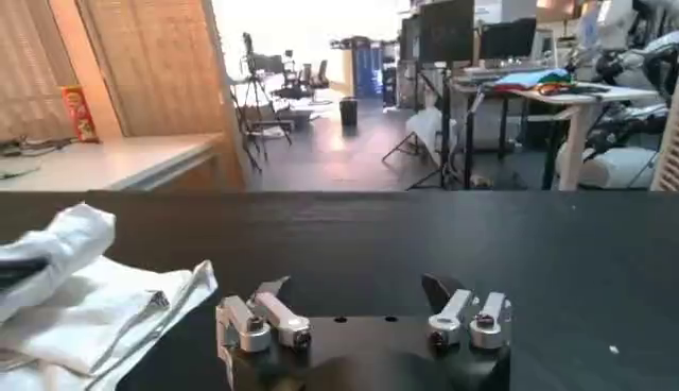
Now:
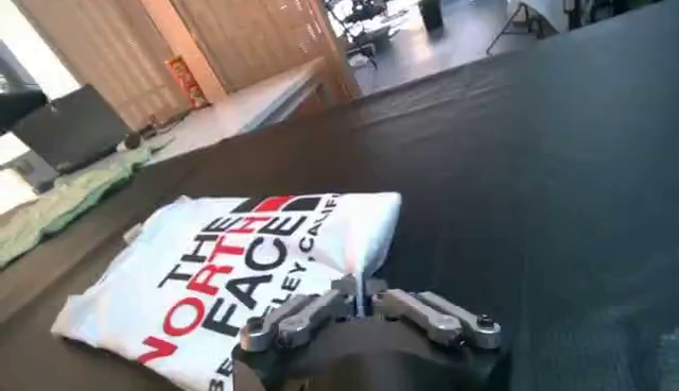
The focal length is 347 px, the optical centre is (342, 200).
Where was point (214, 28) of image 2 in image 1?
[128, 74]
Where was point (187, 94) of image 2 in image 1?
[74, 123]
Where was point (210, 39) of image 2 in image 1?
[120, 82]
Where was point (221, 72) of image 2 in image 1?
[122, 114]
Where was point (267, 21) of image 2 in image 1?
[182, 86]
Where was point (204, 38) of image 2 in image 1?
[114, 79]
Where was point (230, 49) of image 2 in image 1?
[138, 97]
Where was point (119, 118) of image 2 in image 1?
out of view
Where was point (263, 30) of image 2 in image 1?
[176, 92]
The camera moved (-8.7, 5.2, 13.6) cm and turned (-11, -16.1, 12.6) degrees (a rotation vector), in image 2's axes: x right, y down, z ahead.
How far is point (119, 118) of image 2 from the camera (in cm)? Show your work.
Same point in image 1: out of view, so can't triangulate
Estimated depth ≈ 141.8 cm
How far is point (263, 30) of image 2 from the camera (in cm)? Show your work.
Same point in image 1: (176, 92)
Lens distortion: small
With the camera's turn undone = (176, 92) rotated by (11, 16.1, -12.6) degrees = (251, 57)
Disparity in y = 57 - 30 = 27 px
Pixels from centre = 57 - 200 = -143 px
Depth = (focal length * move down - pixels from centre * move ahead) / disparity = (347 * 5.2 - (-143) * 13.6) / 27 = (1804.4 - (-1944.8)) / 27 = 3749.2 / 27 = 138.9 cm
